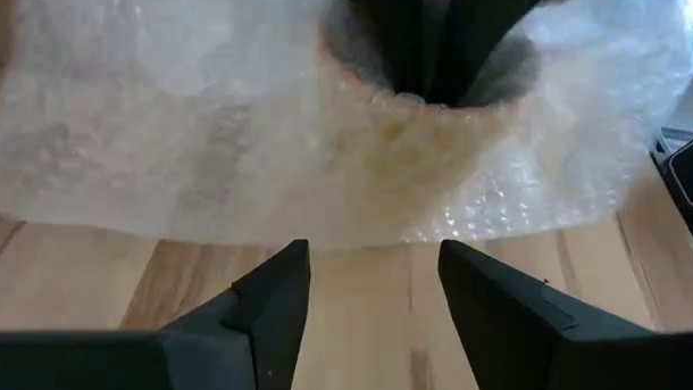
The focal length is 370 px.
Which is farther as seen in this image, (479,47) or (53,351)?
(479,47)

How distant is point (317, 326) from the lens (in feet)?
0.57

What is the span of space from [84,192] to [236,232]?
0.09m

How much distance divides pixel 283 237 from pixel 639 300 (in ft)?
0.66

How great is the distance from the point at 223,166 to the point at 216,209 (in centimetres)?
2.8

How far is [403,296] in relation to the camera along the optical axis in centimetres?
18.9

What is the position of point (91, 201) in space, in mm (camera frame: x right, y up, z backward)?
(-140, -4, -200)

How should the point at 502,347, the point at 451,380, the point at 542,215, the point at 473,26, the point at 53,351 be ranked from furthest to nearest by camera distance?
1. the point at 542,215
2. the point at 451,380
3. the point at 473,26
4. the point at 502,347
5. the point at 53,351

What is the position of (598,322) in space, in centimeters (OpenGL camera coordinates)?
(4.2, -2.1, -6.1)

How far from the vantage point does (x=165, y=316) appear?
0.17 meters

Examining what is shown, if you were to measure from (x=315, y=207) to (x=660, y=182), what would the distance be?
247 millimetres

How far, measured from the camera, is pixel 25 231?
0.18m

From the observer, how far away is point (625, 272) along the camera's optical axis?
214 mm

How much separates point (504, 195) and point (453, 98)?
0.346 ft

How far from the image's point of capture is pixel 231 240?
7.78 inches

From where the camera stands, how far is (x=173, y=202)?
205 millimetres

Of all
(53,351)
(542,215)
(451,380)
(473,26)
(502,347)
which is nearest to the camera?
(53,351)

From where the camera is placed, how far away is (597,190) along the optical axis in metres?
0.25

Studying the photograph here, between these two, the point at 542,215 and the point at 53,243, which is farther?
the point at 542,215

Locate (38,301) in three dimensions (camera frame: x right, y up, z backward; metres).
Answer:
(-0.141, -0.049, -0.166)

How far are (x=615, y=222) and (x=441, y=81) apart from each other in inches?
6.86

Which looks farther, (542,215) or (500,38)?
(542,215)

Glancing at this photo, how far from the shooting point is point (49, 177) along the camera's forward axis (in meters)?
0.20
